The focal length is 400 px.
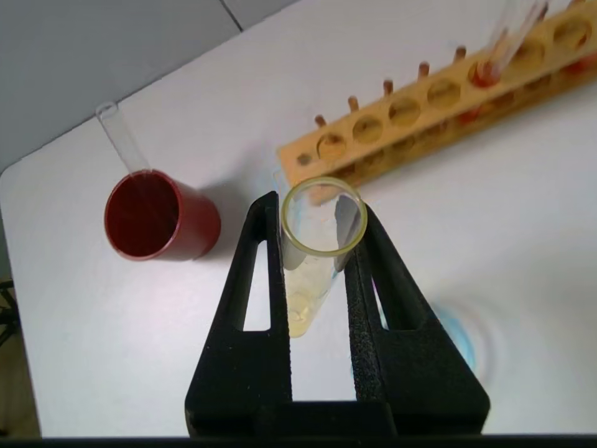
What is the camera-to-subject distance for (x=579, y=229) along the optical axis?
342mm

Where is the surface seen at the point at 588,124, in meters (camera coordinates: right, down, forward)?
(0.247, -0.085, 0.352)

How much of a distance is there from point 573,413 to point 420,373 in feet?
1.115

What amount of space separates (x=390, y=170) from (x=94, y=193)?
0.353 meters

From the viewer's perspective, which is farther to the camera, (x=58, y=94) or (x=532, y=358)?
(x=58, y=94)

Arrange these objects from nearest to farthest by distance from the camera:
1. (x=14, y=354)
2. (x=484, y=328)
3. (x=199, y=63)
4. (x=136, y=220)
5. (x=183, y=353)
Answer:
(x=484, y=328) < (x=136, y=220) < (x=183, y=353) < (x=199, y=63) < (x=14, y=354)

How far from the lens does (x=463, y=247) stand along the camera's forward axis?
14.31 inches

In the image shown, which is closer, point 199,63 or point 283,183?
point 283,183

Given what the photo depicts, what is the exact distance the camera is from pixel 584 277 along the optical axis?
0.336 meters

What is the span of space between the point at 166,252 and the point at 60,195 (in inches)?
9.89

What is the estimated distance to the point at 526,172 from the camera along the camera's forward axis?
1.177 feet

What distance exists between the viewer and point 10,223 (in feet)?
1.672

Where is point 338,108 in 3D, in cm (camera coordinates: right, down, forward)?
(4.0, -11.8, 41.2)

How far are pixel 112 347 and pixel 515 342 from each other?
406 millimetres

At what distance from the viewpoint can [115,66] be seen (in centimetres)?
42.8

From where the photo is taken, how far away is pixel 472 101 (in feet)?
0.972

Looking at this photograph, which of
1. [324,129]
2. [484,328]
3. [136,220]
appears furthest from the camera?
[136,220]

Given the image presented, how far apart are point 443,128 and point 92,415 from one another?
0.478m

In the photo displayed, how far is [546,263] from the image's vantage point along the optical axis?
0.345m

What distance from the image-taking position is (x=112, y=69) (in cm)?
43.1

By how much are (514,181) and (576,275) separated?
9.1 cm

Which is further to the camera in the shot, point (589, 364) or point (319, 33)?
point (319, 33)

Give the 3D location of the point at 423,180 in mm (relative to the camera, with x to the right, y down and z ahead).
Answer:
(117, -41, 381)
